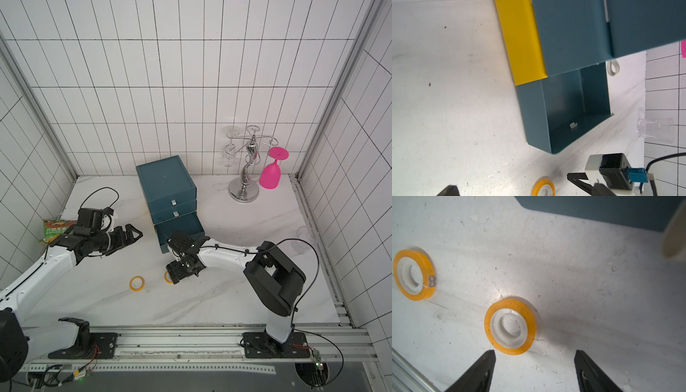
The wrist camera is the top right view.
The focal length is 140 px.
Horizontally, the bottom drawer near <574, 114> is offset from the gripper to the right.
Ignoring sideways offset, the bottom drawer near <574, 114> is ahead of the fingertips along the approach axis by 0.224 m.
